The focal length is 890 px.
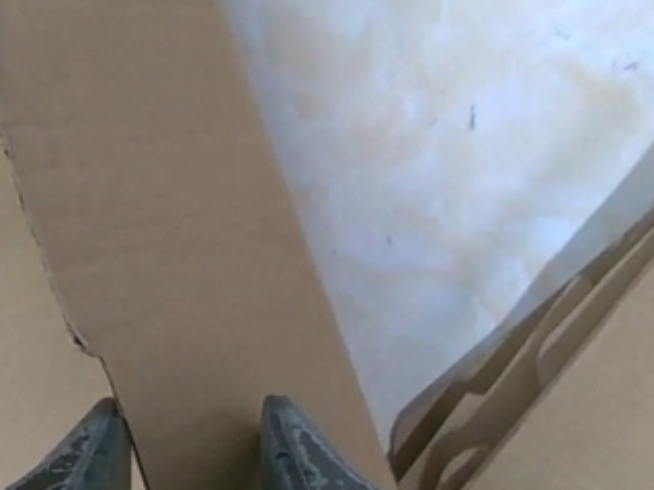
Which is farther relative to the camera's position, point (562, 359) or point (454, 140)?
point (454, 140)

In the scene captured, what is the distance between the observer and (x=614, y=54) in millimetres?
250

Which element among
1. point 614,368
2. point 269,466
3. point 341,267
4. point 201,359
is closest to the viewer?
point 269,466

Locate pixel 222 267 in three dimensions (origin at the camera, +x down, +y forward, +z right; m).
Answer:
(0.004, 0.156, -0.019)

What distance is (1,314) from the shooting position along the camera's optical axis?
0.236m

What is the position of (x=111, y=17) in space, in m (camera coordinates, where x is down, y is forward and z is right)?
(-0.040, 0.154, -0.038)

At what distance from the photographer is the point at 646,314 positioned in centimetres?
21.6

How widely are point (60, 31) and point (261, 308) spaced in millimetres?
59

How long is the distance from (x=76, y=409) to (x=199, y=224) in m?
0.105

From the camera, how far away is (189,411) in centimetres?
14.4

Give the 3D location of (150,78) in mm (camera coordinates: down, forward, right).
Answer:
(-29, 156, -31)

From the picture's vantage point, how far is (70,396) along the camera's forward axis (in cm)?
23.5

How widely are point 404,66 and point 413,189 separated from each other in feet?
0.110

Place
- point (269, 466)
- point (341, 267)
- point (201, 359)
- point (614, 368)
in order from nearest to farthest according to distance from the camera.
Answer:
point (269, 466)
point (201, 359)
point (614, 368)
point (341, 267)

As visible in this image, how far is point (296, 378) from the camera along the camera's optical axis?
0.527 ft

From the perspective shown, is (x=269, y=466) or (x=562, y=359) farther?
(x=562, y=359)

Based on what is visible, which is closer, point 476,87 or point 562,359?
point 562,359

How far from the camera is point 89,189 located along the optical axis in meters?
0.143

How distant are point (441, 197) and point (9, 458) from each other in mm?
138

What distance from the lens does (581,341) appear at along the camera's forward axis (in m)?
0.228

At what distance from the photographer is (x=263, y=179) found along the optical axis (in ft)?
0.538

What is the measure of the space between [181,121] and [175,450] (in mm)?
58
